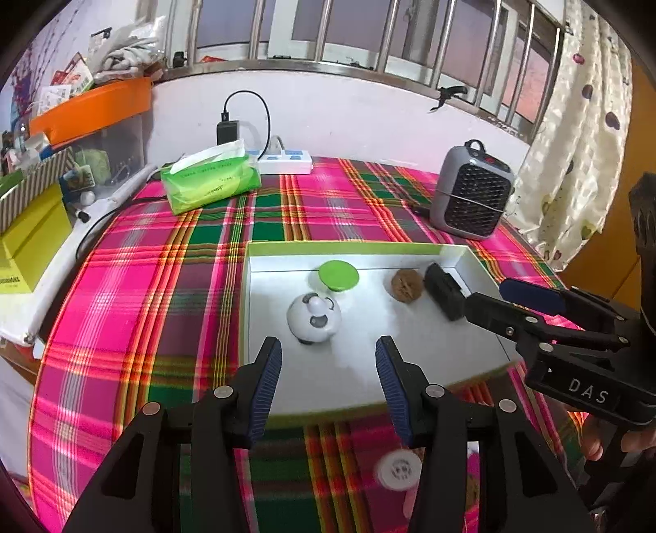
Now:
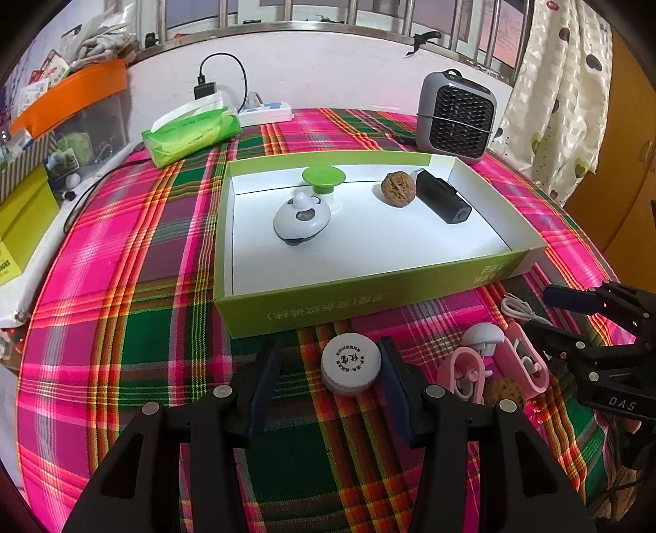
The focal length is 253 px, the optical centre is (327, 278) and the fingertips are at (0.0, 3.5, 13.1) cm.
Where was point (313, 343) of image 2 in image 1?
[315, 438]
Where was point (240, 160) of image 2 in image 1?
[258, 237]
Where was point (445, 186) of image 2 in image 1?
[450, 284]
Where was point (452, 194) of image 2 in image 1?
[456, 293]
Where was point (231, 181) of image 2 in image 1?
[248, 260]
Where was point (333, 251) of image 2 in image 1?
[342, 355]
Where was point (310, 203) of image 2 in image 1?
[324, 308]
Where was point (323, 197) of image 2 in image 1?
[336, 296]
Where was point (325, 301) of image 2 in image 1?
[330, 415]
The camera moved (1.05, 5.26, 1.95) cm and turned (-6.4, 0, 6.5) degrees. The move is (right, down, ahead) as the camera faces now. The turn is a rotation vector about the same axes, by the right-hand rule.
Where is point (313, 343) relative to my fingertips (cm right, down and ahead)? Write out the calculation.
In image 1: (315, 438)
Lens distortion: too large to triangulate
Depth by eye ≈ 13.0 cm
Right of the camera = (x - centre x) · depth / focal length = (313 - 327) · 13.0 / 253 = -0.7 cm
Down from the camera = (y - centre y) · depth / focal length = (343 - 278) · 13.0 / 253 = 3.3 cm
Offset = (right, down, depth) - fingertips = (-0.7, 3.3, 13.0) - (0.0, 3.5, 13.1) = (-0.7, -0.2, -0.1) cm
Between the fingers? yes
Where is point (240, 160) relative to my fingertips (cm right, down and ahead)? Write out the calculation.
In image 1: (258, 237)
Lens distortion: too large to triangulate
Depth by eye ≈ 19.2 cm
Right of the camera ≈ -7.6 cm
Down from the camera ≈ -10.2 cm
Offset = (right, down, depth) - fingertips = (-7.6, -10.2, 19.2) - (0.0, 3.5, 13.1) = (-7.6, -13.7, 6.1) cm
Between the fingers? no
